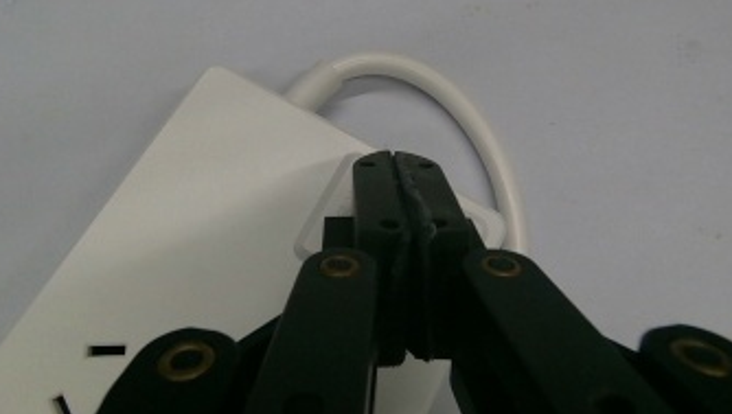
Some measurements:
- est. distance the spot at pixel <730, 99> to the power strip near <167, 257>: 18.4 centimetres
- viewer distance to the spot at pixel <136, 246>: 10.6 centimetres
- range to the spot at pixel <542, 198>: 14.4 centimetres
- the spot at pixel <730, 99> distance to camera: 16.1 centimetres
